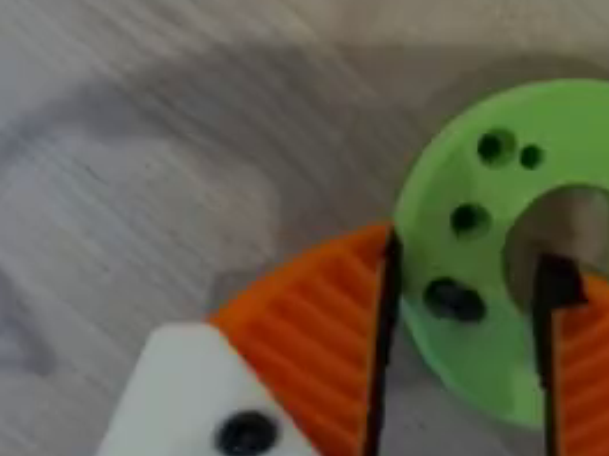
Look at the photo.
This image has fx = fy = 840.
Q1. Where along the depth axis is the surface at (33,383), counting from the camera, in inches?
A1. 8.7 inches.

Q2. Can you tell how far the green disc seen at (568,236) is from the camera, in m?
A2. 0.211 metres.

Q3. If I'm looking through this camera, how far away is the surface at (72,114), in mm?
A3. 213 millimetres.

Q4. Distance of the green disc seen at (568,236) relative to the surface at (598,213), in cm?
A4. 1.0 centimetres.

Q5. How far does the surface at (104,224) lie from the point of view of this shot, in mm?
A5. 217 millimetres.

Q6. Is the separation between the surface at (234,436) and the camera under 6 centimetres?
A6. No.

